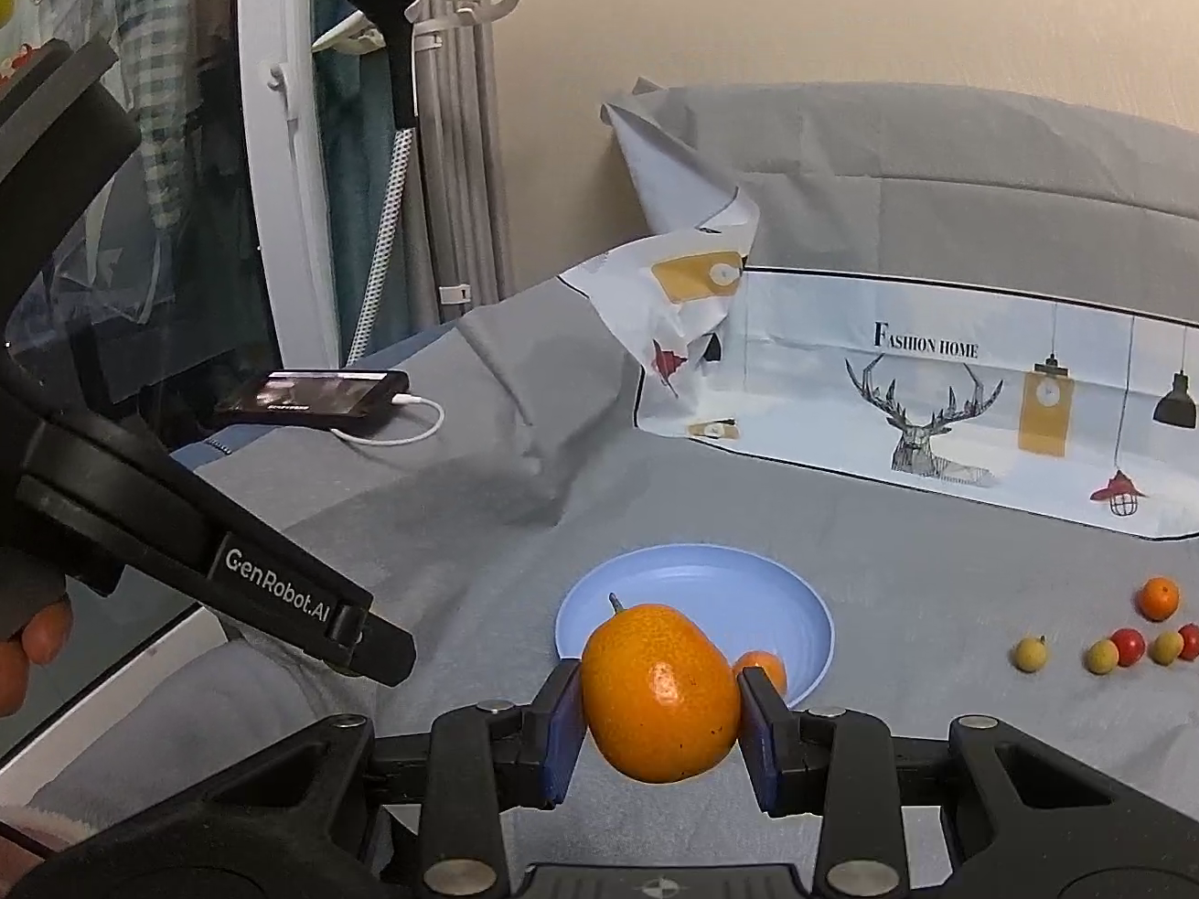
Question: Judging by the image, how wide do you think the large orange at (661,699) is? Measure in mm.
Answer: Roughly 29 mm.

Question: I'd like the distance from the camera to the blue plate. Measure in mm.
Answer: Roughly 529 mm.

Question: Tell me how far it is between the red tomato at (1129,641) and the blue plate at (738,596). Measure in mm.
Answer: Roughly 320 mm.

